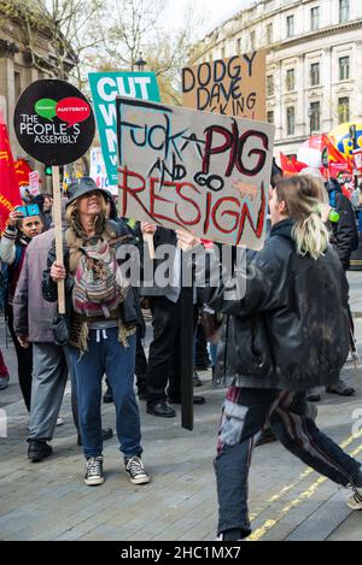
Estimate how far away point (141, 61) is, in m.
13.781
